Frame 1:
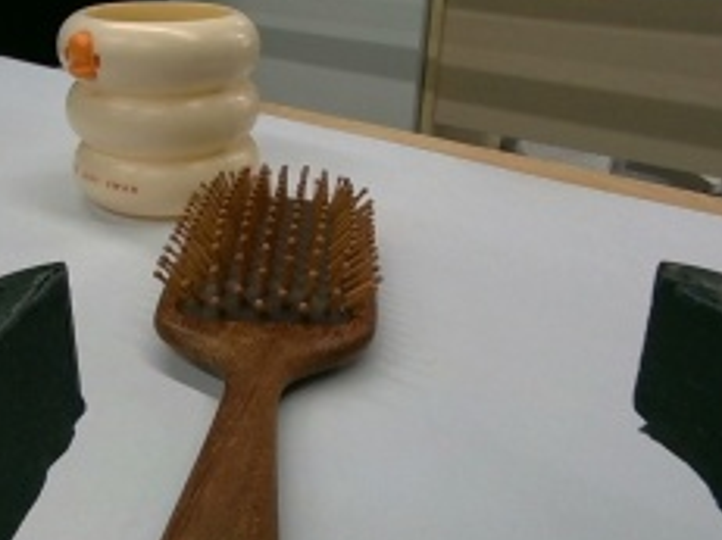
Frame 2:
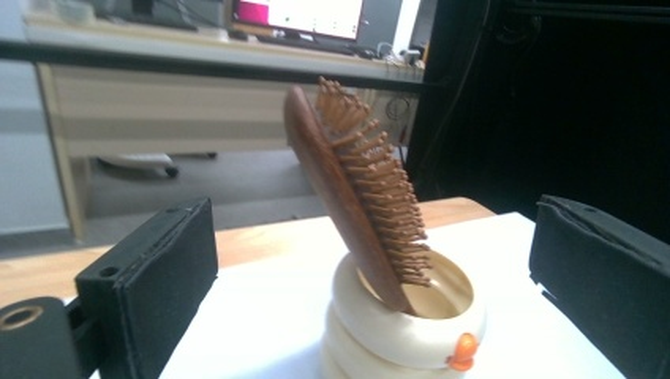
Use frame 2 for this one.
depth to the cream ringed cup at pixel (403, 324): 191 millimetres
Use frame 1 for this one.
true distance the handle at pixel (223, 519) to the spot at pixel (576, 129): 1438 millimetres
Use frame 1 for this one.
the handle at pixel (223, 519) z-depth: 165 millimetres
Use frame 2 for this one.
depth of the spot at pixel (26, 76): 972 millimetres
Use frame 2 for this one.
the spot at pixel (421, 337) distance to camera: 189 millimetres
